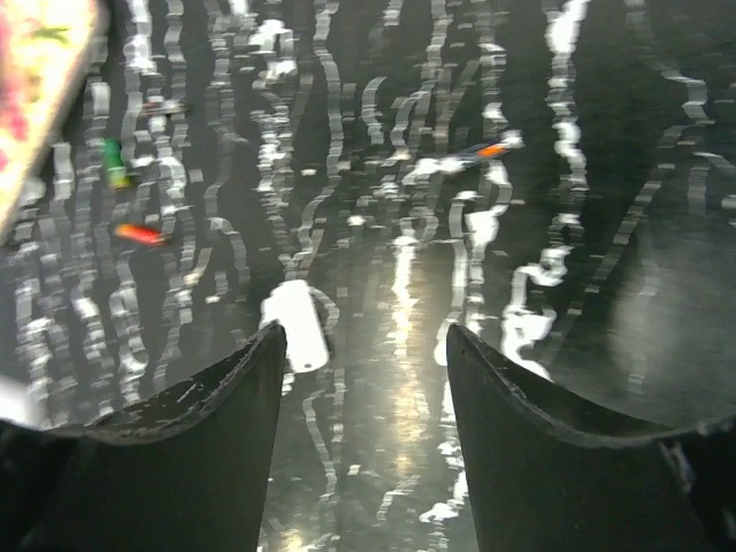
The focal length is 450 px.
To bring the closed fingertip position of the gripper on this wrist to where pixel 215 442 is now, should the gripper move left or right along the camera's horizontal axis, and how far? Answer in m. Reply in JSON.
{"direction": "left", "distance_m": 0.027}

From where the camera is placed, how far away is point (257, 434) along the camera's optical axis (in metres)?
0.111

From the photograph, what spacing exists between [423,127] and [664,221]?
0.137 m

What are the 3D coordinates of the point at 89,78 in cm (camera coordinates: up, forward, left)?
(17.9, 39.4, 25.0)

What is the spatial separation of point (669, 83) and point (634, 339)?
125 millimetres

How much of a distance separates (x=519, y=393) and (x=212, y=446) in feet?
0.194

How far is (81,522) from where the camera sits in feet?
0.163

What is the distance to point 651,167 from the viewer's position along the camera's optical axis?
0.716 ft

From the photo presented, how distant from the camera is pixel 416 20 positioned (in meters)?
0.264

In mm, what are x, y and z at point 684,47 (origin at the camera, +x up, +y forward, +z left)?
(110, 210, -147)

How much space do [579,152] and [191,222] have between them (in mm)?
277

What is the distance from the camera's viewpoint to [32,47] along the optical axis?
1.368ft

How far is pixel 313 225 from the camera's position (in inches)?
11.93

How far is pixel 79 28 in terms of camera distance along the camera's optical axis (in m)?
0.386

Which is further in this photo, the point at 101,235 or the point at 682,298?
the point at 101,235

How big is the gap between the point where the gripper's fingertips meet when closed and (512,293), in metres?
0.130

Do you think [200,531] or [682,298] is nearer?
[200,531]

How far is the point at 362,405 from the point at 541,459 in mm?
236

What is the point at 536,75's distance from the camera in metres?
0.238

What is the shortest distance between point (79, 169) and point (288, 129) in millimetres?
231

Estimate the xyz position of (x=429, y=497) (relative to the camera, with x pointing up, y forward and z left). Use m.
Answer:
(-0.135, 0.280, -0.036)

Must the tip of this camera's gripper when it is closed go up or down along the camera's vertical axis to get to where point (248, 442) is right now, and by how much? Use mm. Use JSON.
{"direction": "down", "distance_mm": 18}

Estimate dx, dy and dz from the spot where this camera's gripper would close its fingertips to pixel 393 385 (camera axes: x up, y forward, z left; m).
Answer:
(-0.047, 0.136, -0.015)

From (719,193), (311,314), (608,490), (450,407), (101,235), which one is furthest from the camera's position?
(101,235)

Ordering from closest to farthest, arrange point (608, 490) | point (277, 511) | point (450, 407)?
point (608, 490) < point (450, 407) < point (277, 511)

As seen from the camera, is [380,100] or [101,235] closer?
[380,100]

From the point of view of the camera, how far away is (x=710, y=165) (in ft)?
0.684
